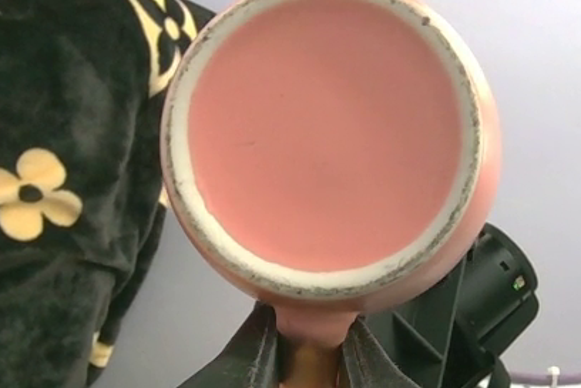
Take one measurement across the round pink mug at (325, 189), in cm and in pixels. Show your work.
Actual span ~ 5.7 cm
Edges: (202, 254), (493, 101)
Span in the image = sqrt((493 - 202)**2 + (254 - 101)**2) = 329 px
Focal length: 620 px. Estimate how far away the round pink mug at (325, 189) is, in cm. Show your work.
Distance = focal length * actual span / span in the image = 620 * 5.7 / 329 = 10.7 cm
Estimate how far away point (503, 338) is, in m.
0.37
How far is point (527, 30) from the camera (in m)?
0.79
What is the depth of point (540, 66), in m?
0.79
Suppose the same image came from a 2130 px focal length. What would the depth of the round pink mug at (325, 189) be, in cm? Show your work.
Distance = focal length * actual span / span in the image = 2130 * 5.7 / 329 = 36.9 cm
